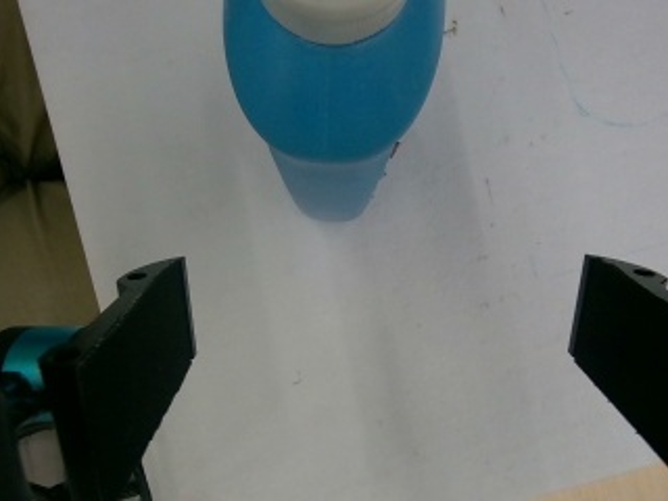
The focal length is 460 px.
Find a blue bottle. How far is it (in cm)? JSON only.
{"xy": [332, 59], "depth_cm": 9.3}
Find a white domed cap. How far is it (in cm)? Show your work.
Position in the image: (328, 21)
Edge pixels: (278, 21), (391, 21)
Apparent size = 391 - 278 = 113 px
True size ≈ 2.2 cm
Distance from the camera = focal length * true size / apparent size = 460 * 2.2 / 113 = 9.0 cm
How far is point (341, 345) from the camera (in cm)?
26.0
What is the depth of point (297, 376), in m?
0.260
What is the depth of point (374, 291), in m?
0.261
